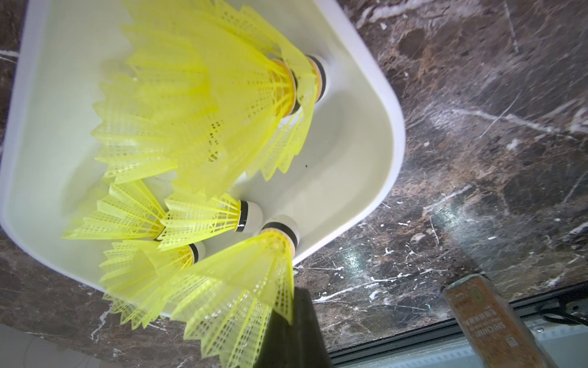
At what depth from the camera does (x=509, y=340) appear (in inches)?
7.76

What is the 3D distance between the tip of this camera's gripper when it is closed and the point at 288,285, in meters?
0.018

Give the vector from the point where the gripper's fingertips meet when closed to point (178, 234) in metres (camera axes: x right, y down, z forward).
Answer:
(-0.084, -0.015, 0.054)

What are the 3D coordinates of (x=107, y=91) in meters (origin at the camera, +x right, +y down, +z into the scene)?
(-0.098, -0.045, 0.108)

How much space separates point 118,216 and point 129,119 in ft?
0.258

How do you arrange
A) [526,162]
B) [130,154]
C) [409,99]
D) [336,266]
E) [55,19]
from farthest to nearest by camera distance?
1. [336,266]
2. [526,162]
3. [409,99]
4. [130,154]
5. [55,19]

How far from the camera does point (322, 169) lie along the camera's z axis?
173mm

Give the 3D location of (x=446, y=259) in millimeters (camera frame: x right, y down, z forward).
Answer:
(178, 83, 238)

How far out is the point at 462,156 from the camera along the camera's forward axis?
0.172 metres

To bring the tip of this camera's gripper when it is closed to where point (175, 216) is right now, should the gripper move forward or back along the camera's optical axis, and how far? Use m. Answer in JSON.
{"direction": "forward", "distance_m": 0.051}

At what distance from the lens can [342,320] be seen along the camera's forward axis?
31.7 cm

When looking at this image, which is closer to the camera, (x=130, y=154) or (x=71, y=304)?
(x=130, y=154)

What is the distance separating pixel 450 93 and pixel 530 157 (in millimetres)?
97

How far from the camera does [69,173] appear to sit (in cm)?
14.5

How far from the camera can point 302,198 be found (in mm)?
177

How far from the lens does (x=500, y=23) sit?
12.6cm

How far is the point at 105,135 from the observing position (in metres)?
0.108

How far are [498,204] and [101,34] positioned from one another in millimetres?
312

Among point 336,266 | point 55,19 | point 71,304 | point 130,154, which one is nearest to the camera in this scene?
point 55,19

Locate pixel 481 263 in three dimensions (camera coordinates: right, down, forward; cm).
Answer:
(22.0, 8.8, 24.0)

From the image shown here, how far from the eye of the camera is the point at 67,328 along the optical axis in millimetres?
357

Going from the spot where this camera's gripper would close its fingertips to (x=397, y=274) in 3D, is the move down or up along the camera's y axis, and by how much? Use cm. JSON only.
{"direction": "down", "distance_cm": 5.5}

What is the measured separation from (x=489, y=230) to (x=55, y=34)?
342 millimetres

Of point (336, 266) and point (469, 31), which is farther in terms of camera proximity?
point (336, 266)

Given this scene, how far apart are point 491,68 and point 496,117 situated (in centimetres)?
3.7

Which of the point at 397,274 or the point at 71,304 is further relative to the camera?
the point at 71,304

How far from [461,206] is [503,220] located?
0.052 metres
